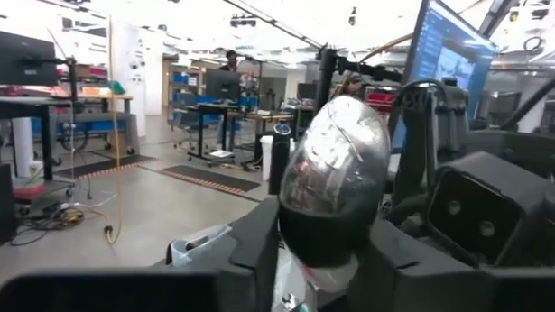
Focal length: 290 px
<question>Under 0.5 ft from the camera, the spoon at (334, 176)?
[A] Yes
[B] No</question>
<answer>A</answer>
<question>What's farther from the viewpoint: the point at (373, 20) or the point at (122, 227)?
[A] the point at (122, 227)
[B] the point at (373, 20)</question>
<answer>B</answer>
<question>Is the point at (448, 103) nearer the camera than the point at (44, 123), or is it the reverse?
[A] the point at (448, 103)
[B] the point at (44, 123)</question>
<answer>A</answer>
<question>How long would a straight line from the spoon at (334, 176) to the point at (373, 20) be?
[A] 10 ft
[B] 2 ft
[C] 20 ft
[D] 5 ft</question>
<answer>C</answer>
